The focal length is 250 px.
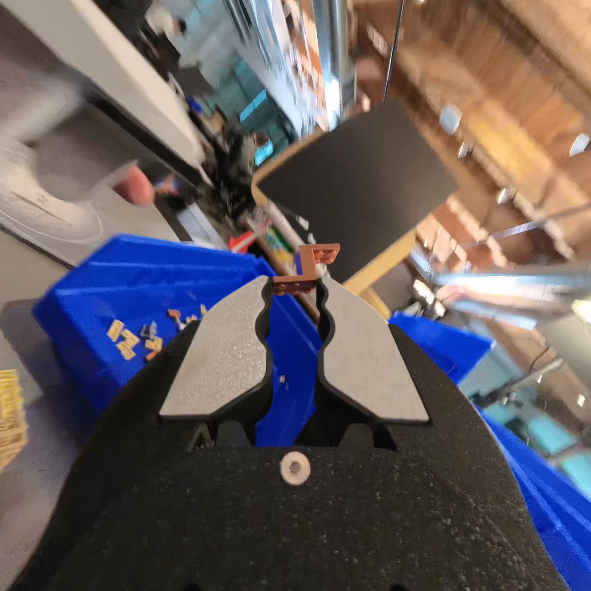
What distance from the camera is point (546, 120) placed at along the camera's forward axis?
2.464 meters

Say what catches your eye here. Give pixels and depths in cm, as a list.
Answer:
- blue bin (134,281): 20.9 cm
- brown bracket (295,286): 13.6 cm

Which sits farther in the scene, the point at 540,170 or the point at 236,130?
the point at 236,130

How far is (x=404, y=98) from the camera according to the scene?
4002 mm

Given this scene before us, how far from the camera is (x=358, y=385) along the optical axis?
71mm

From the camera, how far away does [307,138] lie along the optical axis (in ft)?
1.757

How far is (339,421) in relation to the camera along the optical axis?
72mm

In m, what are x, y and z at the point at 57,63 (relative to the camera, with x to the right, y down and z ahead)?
(-0.062, -0.060, 0.064)

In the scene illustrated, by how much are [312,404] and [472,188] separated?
15.983 feet

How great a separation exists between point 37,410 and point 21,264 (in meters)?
0.126

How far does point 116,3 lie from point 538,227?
4.809 m

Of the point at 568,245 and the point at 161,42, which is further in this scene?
the point at 161,42

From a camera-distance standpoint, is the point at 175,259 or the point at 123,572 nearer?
the point at 123,572

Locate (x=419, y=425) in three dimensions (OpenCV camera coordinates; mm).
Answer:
(31, 33, 62)

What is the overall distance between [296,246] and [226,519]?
1.628 ft

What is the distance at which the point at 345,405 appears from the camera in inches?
2.67

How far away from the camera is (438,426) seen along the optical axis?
0.203 ft

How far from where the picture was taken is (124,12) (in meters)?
1.322
